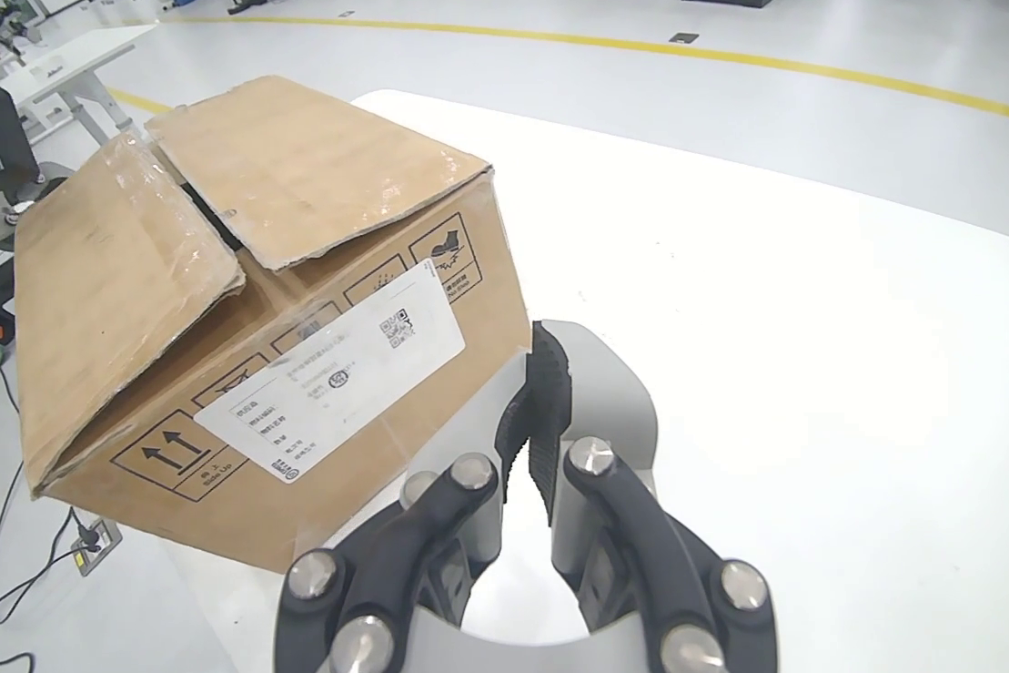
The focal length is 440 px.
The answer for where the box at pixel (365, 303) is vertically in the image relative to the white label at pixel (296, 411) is up.
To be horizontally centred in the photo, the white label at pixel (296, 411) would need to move right.
